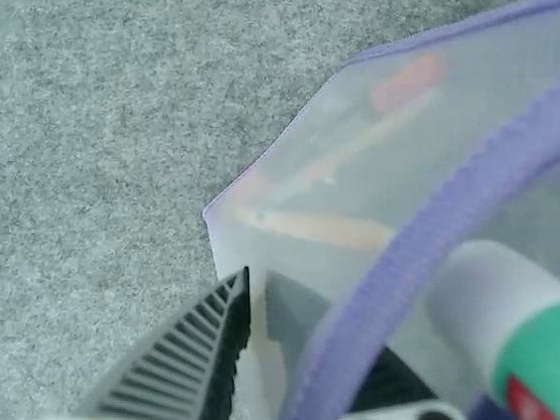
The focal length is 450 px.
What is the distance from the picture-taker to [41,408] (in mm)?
271

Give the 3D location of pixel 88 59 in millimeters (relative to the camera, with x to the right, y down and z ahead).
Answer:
(-117, -92, 277)

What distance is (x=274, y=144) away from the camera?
26.6 cm

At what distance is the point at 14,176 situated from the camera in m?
0.278

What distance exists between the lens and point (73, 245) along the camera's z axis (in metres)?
0.274

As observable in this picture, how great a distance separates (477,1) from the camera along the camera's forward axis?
0.262m

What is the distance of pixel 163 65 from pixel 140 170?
6.5 cm

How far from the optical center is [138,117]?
0.274 metres

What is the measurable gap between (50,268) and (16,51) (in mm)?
136

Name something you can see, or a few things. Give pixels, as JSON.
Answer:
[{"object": "glue stick", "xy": [527, 344]}, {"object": "translucent pouch", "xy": [438, 140]}]

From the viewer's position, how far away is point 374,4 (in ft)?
0.874

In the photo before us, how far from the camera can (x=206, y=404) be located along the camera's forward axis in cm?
8.4

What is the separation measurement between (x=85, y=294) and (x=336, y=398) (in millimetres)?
232

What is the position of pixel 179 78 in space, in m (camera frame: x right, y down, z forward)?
(-0.061, -0.079, 0.273)

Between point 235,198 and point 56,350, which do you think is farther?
point 56,350

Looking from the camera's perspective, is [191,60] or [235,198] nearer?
[235,198]

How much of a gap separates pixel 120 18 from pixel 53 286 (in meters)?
0.168

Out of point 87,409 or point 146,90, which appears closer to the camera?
point 87,409
